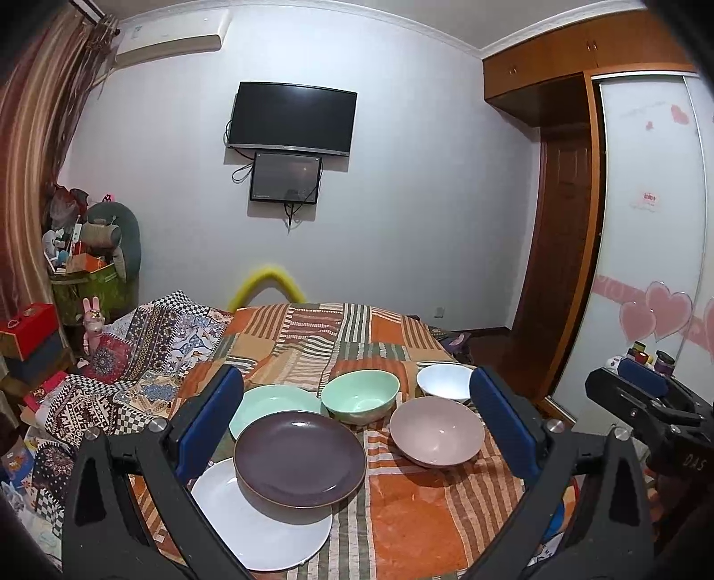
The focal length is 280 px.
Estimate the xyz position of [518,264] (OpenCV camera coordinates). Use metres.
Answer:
(1.447, -0.214, 2.170)

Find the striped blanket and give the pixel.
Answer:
(415, 527)

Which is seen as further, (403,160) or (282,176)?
(403,160)

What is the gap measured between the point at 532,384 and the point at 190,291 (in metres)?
2.393

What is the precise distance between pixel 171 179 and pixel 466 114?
2.056 metres

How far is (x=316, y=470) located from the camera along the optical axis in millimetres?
321

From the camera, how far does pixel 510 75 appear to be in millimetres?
1289

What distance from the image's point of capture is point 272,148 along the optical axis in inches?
52.80

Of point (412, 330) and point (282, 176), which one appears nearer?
point (412, 330)

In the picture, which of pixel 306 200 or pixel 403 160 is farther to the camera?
pixel 403 160

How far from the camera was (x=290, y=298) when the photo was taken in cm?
166.9

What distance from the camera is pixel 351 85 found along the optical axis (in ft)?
4.538

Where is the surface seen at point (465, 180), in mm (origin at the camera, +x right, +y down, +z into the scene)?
(781, -787, 1782)

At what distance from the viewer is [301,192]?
1.448 metres

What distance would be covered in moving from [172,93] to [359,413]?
1942mm

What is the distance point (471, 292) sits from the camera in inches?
82.18

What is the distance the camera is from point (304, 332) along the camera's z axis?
85.6 cm

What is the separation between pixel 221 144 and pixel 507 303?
2.569 metres

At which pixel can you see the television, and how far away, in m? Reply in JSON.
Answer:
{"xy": [292, 118], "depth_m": 1.308}
